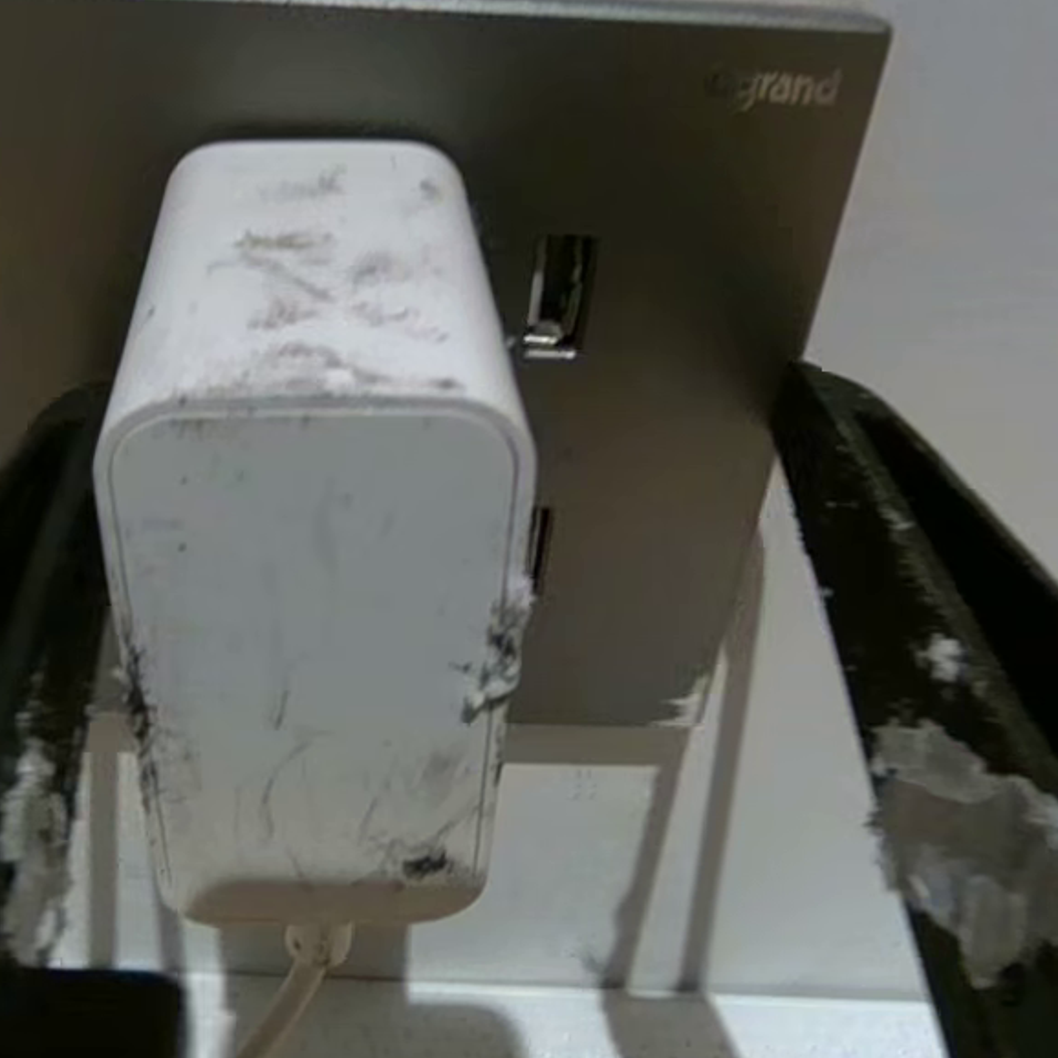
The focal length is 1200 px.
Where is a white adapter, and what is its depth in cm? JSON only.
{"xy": [315, 517], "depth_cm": 7.4}
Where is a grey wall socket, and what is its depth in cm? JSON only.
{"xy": [681, 207], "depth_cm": 11.0}
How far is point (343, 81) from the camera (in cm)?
10.3
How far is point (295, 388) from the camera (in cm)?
7.1
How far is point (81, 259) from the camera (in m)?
0.11
